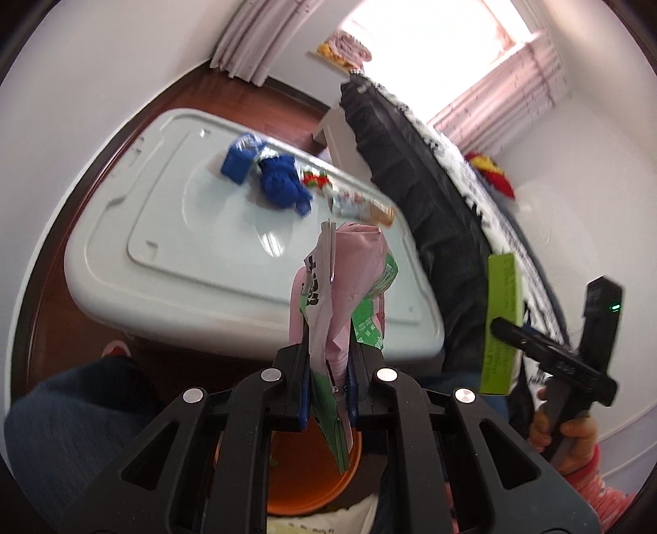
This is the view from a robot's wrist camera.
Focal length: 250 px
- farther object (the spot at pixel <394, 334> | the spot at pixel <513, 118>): the spot at pixel <513, 118>
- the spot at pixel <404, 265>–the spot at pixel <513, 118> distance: 293.7 cm
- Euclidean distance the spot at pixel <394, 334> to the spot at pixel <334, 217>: 26.0 cm
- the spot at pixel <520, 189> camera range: 218.8 cm
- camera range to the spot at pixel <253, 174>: 43.3 cm
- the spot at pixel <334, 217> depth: 51.3 cm
